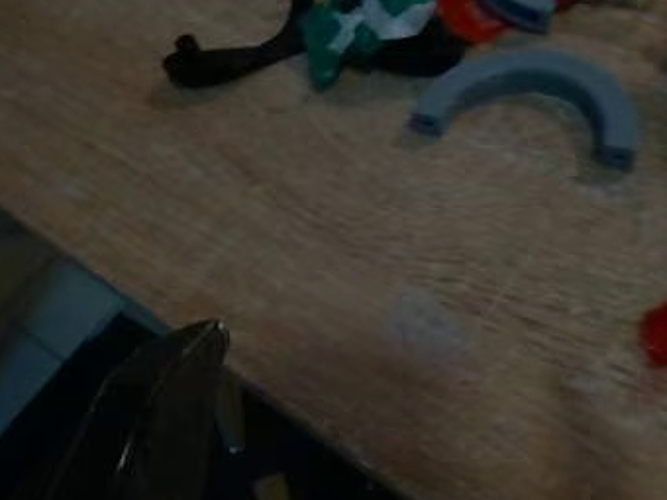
**Question:** Where along the depth axis is pixel (356, 246), counting from the camera?
**Answer:** About 8.7 in.

**Question:** From pixel (108, 273), how far is pixel (618, 400)?
**Answer:** About 5.7 in.

**Question:** What distance separates pixel (605, 332) from pixel (106, 467)?
**Answer:** About 5.4 in.

